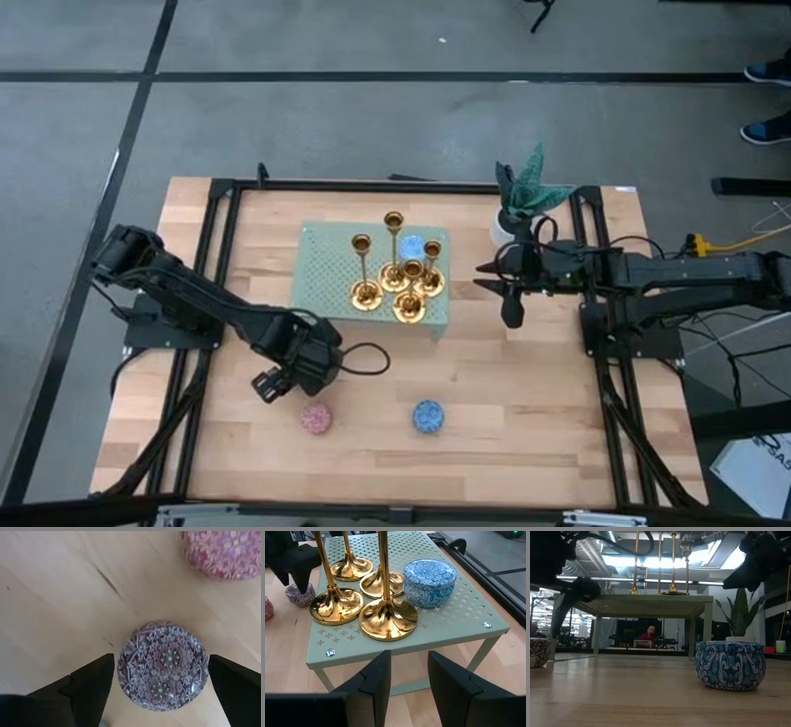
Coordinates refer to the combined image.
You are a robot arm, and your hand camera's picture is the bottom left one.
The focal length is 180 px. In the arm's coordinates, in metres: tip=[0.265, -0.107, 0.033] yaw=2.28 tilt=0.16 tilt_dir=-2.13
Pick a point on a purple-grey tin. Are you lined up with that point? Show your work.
Purple-grey tin: at (164, 664)
Going straight down, the gripper lands at: (160, 656)
Error right in the image ~ 0.003 m
Error up in the image ~ -0.005 m
Image right, in the arm's axes = (cos(yaw), sin(yaw)) = (cos(2.28), sin(2.28)) = (-0.651, 0.759)
Image up, in the arm's axes = (-sin(yaw), cos(yaw)) = (-0.759, -0.651)
Move = error right * image right + error up * image up = 0.003 * (-0.651, 0.759) + (-0.005) * (-0.759, -0.651) = (0.002, 0.006) m
New position = tip + move = (0.265, -0.107) + (0.002, 0.006) = (0.267, -0.101) m
Distance to move = sqrt(0.002**2 + 0.006**2) = 0.006 m
Lined up (within 0.02 m)? 0.006 < 0.02, so yes
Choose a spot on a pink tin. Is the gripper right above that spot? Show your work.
Pink tin: at (237, 553)
Going straight down, the gripper lands at: (160, 656)
Error right in the image ~ 0.045 m
Error up in the image ~ 0.064 m
Image right, in the arm's axes = (cos(yaw), sin(yaw)) = (cos(2.28), sin(2.28)) = (-0.651, 0.759)
Image up, in the arm's axes = (-sin(yaw), cos(yaw)) = (-0.759, -0.651)
Move = error right * image right + error up * image up = 0.045 * (-0.651, 0.759) + 0.064 * (-0.759, -0.651) = (-0.078, -0.008) m
New position = tip + move = (0.265, -0.107) + (-0.078, -0.008) = (0.187, -0.115) m
Distance to move = sqrt((-0.078)**2 + (-0.008)**2) = 0.078 m
Lined up (within 0.02 m)? 0.078 >= 0.02, so no
